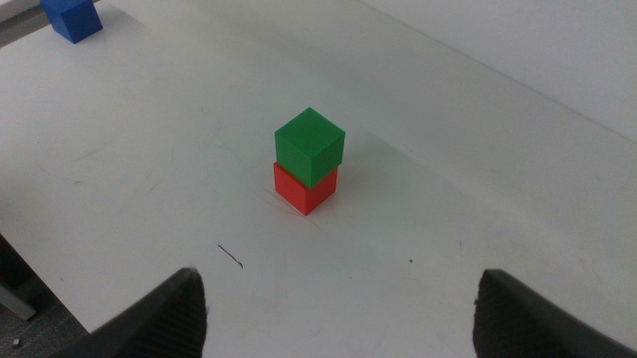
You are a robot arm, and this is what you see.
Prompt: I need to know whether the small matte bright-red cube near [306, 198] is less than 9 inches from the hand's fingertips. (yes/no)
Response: no

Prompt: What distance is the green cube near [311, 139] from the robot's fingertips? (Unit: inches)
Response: around 12.7 inches

